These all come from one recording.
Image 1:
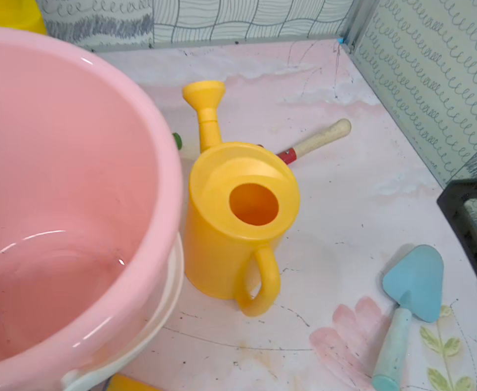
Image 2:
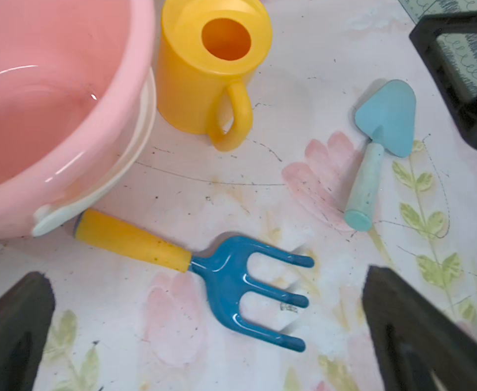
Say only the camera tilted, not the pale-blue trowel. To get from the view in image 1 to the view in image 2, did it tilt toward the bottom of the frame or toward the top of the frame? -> toward the bottom of the frame
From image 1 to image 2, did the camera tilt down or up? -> down
